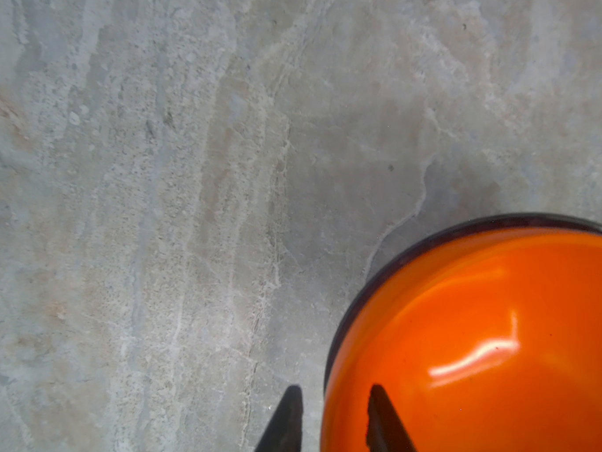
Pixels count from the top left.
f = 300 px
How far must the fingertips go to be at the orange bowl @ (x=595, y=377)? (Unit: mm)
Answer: 87mm, roughly.
